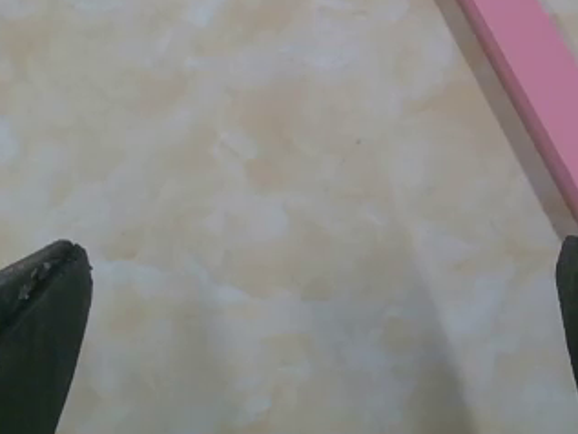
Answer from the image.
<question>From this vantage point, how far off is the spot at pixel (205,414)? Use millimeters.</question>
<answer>212 mm</answer>
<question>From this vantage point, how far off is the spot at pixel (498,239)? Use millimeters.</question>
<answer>229 mm</answer>
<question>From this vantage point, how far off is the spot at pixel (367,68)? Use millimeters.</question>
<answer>261 mm</answer>
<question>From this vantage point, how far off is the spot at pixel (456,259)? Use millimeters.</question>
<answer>227 mm</answer>
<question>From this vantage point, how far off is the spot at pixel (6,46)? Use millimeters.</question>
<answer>273 mm</answer>
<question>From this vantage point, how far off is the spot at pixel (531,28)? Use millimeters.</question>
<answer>256 mm</answer>
